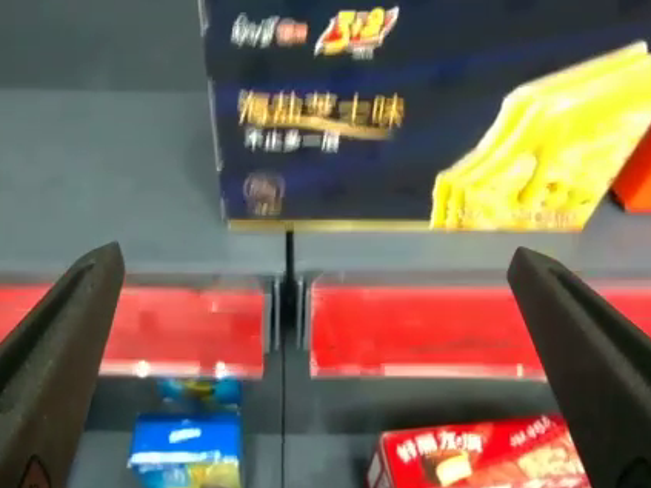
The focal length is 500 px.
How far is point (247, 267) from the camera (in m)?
0.21
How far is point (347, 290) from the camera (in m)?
0.21
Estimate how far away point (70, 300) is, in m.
0.10
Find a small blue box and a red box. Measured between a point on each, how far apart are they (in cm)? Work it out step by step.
Small blue box: at (185, 456), depth ~ 43.8 cm
Red box: at (476, 468), depth ~ 44.3 cm
Gap across the image ~ 25.8 cm
Depth gap = 44.3 - 43.8 = 0.5 cm
Straight-line distance = sqrt(gap across the image**2 + depth gap**2) = sqrt(25.8**2 + 0.5**2) = 25.8 cm
